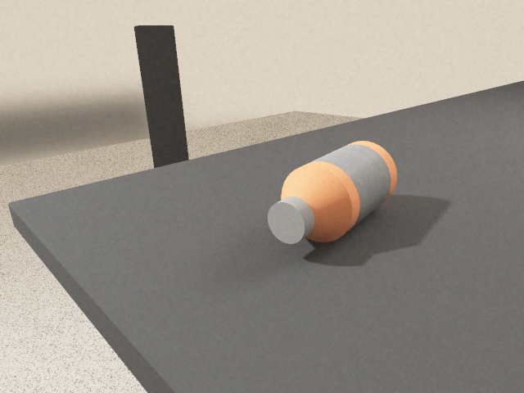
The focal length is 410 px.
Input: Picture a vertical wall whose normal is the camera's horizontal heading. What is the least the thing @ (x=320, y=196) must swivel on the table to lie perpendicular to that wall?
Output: 38 deg
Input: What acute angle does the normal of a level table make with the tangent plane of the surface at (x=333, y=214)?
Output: 3 deg
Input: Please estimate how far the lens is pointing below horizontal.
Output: 20 deg
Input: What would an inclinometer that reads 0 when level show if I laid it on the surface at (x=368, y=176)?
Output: 59 deg
